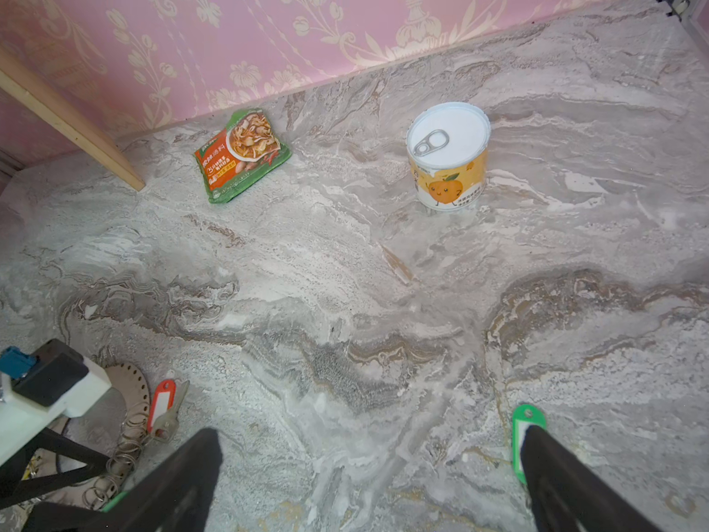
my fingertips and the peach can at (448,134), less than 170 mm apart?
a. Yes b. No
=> b.
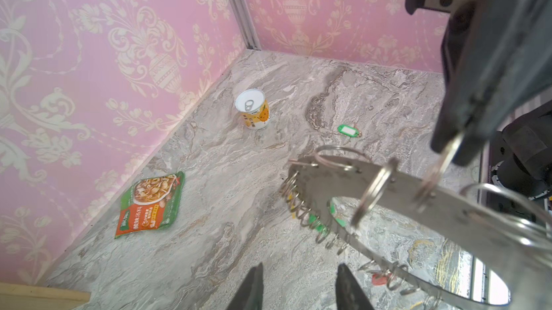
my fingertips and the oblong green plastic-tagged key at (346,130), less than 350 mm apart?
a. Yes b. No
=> b.
